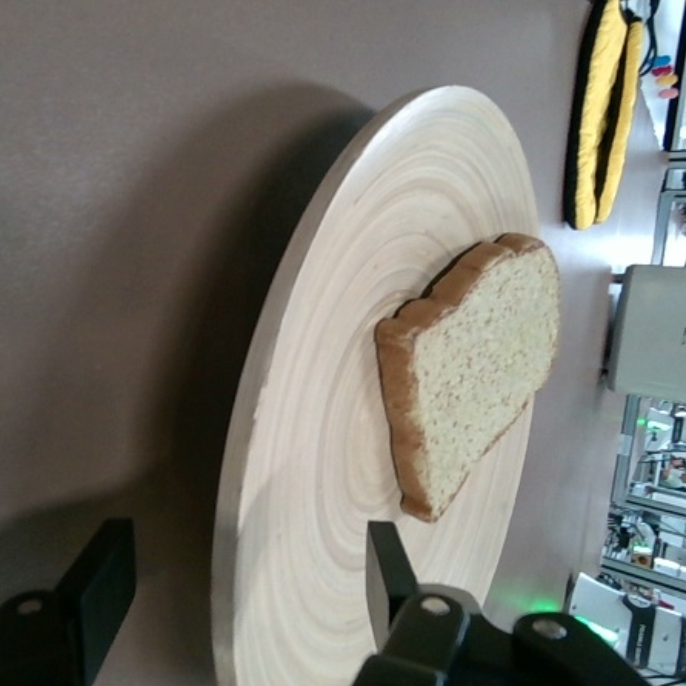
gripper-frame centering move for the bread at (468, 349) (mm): 100 to the right; 48 up
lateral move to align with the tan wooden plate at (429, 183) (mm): 71 to the right
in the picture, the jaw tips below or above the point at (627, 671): above
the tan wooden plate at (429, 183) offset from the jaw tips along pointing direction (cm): 9.9
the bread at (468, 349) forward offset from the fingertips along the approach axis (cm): 13.6
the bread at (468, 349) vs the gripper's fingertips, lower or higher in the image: higher
